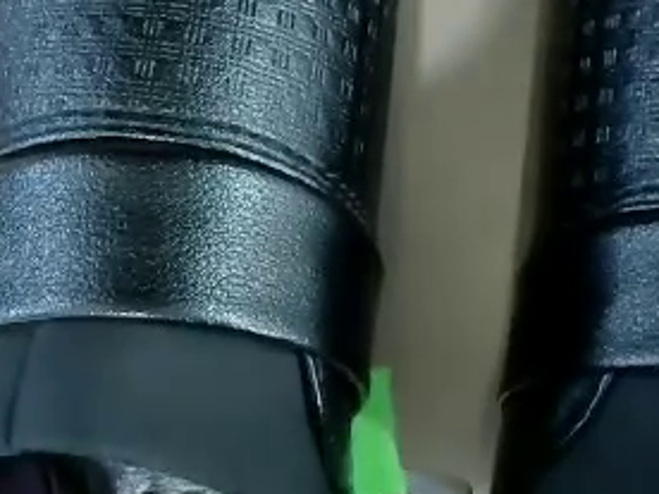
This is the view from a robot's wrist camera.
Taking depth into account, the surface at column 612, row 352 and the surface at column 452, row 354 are 3.3 inches apart.
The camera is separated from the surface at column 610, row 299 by 4.7 inches.
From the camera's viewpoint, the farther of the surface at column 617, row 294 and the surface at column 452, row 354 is the surface at column 452, row 354.
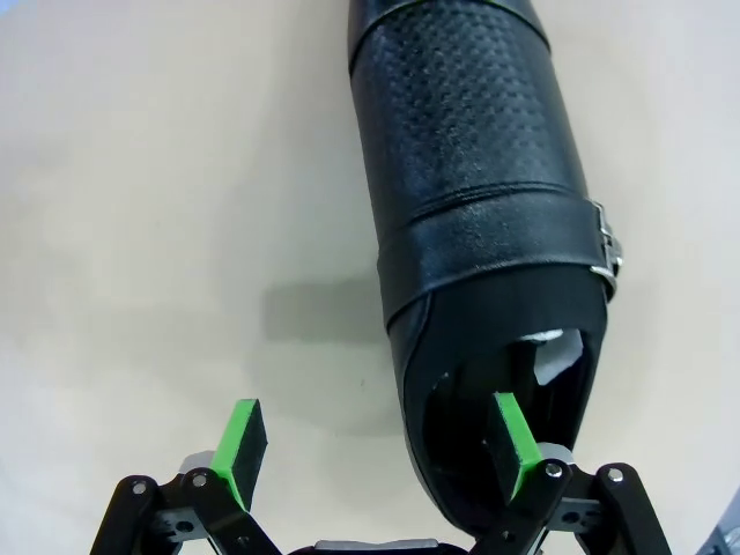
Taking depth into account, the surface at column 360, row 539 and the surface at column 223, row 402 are 5.8 inches apart.
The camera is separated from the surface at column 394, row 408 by 9.0 inches.
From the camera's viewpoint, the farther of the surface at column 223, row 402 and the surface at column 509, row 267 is the surface at column 223, row 402.
